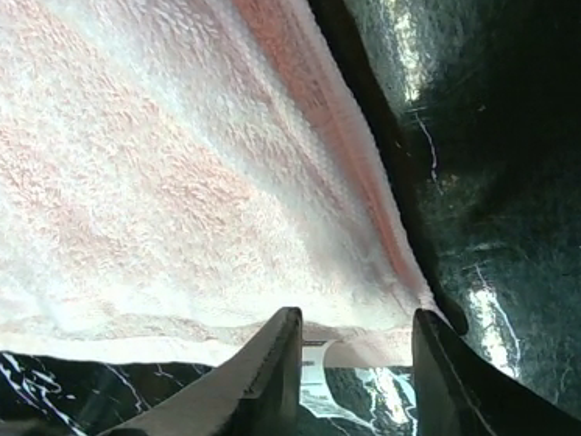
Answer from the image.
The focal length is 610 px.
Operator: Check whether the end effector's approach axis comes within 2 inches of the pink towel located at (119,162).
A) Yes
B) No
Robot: B) No
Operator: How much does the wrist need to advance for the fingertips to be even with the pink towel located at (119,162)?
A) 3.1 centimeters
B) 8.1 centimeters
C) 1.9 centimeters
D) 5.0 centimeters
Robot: D) 5.0 centimeters
